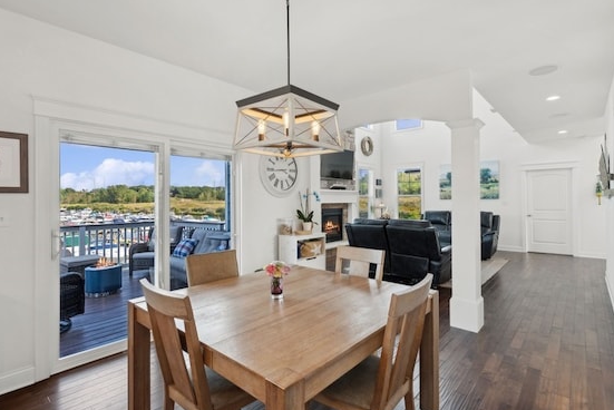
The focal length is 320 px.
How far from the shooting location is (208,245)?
3731mm

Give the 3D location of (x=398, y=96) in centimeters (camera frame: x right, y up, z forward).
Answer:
(108, 128, 369)

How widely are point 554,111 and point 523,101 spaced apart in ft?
3.37

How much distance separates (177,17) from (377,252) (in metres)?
2.25

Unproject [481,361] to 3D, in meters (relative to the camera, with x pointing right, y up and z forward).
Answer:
(1.44, -1.29, 2.61)

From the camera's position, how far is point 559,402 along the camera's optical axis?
2.06 meters

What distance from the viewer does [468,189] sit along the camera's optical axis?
10.6 feet

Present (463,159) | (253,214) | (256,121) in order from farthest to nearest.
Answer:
(253,214) > (463,159) > (256,121)

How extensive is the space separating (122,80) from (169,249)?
162cm

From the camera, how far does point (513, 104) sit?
429 cm

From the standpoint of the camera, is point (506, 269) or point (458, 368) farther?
point (506, 269)

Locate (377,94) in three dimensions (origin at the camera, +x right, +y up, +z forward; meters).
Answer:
(0.87, 1.38, 3.89)

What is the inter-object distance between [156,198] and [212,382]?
2.10 metres

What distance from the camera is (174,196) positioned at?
3.33 m

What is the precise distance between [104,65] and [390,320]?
299cm

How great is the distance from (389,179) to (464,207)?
616 cm

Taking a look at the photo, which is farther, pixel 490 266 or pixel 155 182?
pixel 490 266

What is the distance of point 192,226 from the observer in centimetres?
357

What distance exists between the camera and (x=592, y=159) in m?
6.43

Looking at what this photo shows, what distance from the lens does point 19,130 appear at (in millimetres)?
2373

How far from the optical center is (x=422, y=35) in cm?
249

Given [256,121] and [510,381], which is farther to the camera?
[510,381]

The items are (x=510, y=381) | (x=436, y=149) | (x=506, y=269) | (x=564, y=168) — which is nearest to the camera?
(x=510, y=381)
